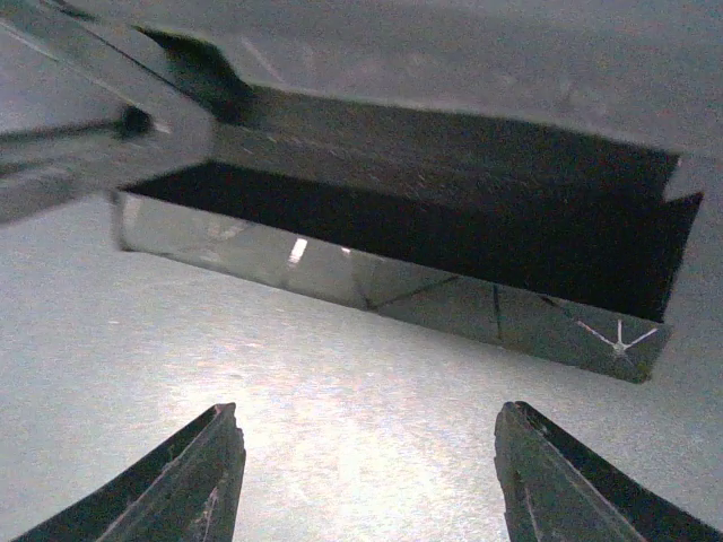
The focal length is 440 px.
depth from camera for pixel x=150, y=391 17.2 cm
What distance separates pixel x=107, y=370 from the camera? 17.5 cm
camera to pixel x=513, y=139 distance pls 14.1 cm
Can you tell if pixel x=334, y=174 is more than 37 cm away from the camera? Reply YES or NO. NO
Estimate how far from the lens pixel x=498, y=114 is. 14.1 cm
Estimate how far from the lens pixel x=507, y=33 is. 13.9 cm
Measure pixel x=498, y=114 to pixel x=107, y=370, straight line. 17.4 cm
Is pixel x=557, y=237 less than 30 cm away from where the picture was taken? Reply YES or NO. YES
